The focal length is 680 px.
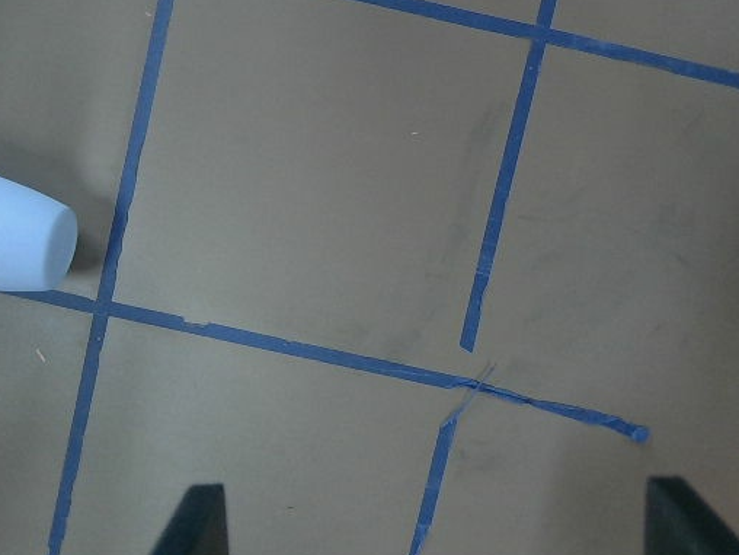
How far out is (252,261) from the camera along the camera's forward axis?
1.480 ft

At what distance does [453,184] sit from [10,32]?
0.30 metres

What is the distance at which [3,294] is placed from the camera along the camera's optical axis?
1.493ft

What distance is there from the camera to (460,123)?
440 millimetres

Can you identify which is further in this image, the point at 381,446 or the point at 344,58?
the point at 381,446

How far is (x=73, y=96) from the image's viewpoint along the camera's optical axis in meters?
0.44

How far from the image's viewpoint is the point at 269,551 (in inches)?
18.65

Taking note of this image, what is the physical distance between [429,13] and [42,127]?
26.3cm

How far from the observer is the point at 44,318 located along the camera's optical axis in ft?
1.50

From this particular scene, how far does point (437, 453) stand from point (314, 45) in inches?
11.19

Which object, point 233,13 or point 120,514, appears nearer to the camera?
point 233,13

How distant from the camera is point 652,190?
1.456ft

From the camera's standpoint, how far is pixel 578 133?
0.44 metres

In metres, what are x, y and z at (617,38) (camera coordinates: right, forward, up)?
(0.162, 0.432, 0.156)

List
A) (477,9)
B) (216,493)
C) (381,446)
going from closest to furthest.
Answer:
(216,493)
(477,9)
(381,446)

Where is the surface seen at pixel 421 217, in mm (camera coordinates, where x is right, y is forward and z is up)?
(34, 447, 40)

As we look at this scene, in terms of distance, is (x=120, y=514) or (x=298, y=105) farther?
(x=120, y=514)

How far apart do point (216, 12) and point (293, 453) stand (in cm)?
29.7

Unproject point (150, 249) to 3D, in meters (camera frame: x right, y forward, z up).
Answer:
(-0.145, 0.451, 0.018)

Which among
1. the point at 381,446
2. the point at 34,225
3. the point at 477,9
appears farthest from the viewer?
the point at 381,446

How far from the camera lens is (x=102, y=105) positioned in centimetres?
44.0

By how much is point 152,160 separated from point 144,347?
0.408 feet

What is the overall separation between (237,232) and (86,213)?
3.96 inches
